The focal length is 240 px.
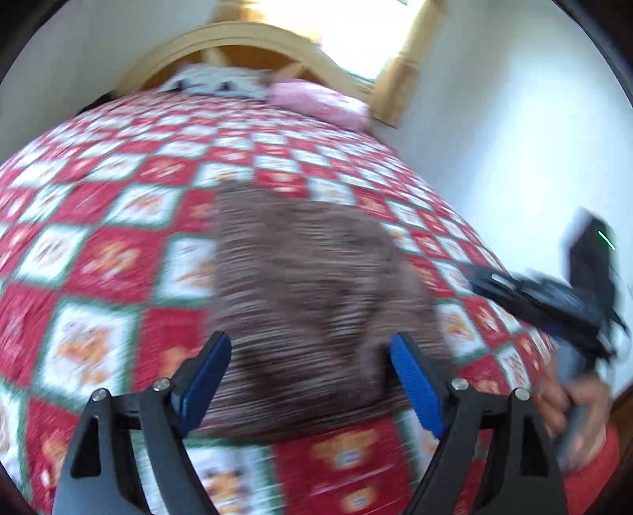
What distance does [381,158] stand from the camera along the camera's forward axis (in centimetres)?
86.9

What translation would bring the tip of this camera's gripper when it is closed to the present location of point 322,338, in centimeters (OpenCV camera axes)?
(0.8, 1.0, 2.3)

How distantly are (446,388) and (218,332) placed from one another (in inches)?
3.80

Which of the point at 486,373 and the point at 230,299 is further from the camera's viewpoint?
the point at 486,373

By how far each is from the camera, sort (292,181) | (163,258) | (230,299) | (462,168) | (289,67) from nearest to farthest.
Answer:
(230,299) < (163,258) < (292,181) < (289,67) < (462,168)

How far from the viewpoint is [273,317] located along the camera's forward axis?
0.493ft

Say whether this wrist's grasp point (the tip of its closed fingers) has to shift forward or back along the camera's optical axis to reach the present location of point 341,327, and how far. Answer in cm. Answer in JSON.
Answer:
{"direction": "forward", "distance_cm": 3.8}

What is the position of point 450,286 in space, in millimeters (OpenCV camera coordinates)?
(217, 24, 327)

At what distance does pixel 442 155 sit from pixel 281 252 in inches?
79.91

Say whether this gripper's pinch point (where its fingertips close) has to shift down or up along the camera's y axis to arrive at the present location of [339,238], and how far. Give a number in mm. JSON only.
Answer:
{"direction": "up", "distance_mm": 69}

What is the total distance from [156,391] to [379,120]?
191.0 centimetres

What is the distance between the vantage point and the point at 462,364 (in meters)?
0.21

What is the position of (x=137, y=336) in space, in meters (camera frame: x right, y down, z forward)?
(-0.121, 0.046, 0.135)

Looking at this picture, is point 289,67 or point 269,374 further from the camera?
point 289,67

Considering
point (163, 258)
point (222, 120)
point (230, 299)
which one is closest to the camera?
point (230, 299)

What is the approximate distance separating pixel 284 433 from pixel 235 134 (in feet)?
2.04

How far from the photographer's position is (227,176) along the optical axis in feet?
1.12

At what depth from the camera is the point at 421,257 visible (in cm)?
36.7

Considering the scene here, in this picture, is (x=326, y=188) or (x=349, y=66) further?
(x=349, y=66)

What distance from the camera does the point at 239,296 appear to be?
15.7 centimetres

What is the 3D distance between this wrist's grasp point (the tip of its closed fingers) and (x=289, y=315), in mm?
30

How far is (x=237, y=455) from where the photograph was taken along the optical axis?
10.7 cm

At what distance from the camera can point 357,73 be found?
133.5cm

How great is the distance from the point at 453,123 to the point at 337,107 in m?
1.13

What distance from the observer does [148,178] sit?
27.0 centimetres

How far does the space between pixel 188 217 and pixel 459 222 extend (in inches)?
29.36

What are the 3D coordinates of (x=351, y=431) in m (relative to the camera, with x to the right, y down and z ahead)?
(0.028, 0.108, 0.136)
